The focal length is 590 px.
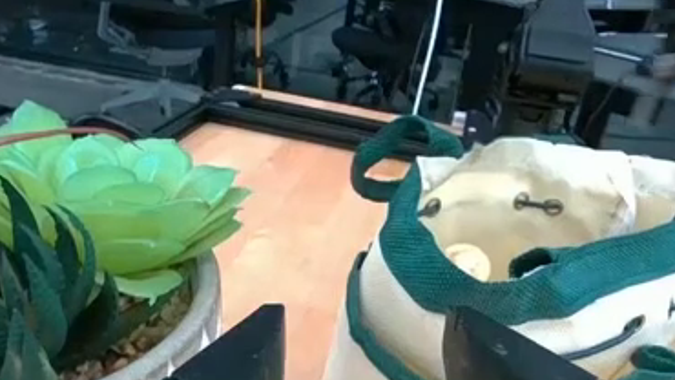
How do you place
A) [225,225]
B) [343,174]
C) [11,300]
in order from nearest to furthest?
1. [11,300]
2. [225,225]
3. [343,174]

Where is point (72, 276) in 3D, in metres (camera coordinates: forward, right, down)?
(0.143, -0.067, 0.022)

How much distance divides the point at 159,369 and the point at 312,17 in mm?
3413

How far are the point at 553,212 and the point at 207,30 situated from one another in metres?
2.418

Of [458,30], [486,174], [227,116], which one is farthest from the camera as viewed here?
[458,30]

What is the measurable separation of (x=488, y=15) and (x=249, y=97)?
0.570 metres

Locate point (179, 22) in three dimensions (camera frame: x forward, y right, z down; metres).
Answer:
(2.578, -0.690, -0.723)

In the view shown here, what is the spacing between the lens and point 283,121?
2.364ft

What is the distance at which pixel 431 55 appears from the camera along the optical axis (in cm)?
117.5

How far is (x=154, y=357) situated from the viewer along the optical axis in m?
0.156

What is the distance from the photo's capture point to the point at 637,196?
12.32 inches

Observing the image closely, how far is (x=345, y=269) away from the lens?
45.5 centimetres

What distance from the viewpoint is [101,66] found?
3179mm

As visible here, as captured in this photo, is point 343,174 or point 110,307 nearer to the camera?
point 110,307

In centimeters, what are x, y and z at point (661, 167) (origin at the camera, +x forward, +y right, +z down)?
(31.6, 16.8, -1.1)

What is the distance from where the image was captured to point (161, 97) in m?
3.124

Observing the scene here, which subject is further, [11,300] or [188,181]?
[188,181]

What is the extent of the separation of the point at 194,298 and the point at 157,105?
120.77 inches

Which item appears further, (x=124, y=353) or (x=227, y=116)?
(x=227, y=116)

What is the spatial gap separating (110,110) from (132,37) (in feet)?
1.416

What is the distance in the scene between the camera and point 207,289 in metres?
0.186

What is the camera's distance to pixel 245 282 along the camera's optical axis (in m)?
0.421

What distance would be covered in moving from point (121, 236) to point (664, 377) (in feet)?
0.612
